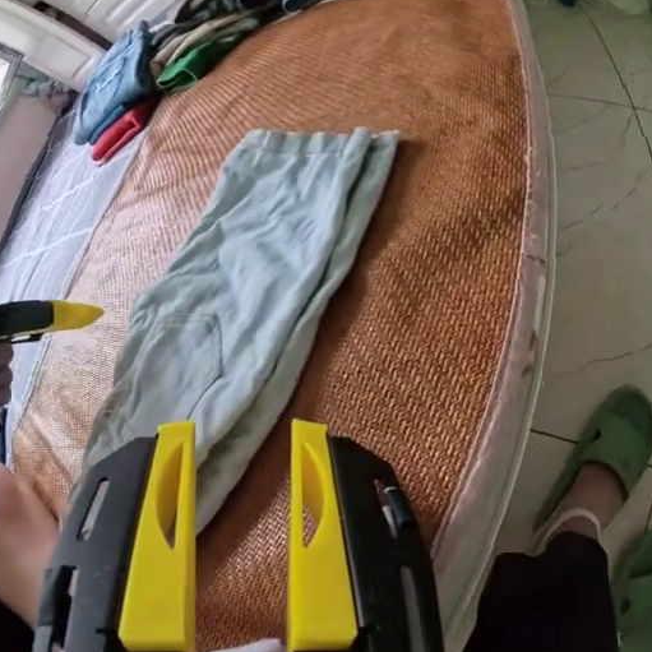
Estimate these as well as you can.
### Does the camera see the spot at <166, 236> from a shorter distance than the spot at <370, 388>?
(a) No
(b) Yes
a

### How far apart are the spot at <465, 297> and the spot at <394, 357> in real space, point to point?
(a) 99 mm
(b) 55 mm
b

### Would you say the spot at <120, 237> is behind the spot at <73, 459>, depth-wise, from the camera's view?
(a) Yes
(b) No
a

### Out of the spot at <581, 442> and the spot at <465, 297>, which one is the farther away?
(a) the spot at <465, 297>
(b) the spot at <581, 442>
b

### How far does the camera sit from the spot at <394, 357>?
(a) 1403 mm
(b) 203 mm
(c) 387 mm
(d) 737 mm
b

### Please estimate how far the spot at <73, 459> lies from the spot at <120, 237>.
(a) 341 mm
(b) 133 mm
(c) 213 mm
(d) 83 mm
a

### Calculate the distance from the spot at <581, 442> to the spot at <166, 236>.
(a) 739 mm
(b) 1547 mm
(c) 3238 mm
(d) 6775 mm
a

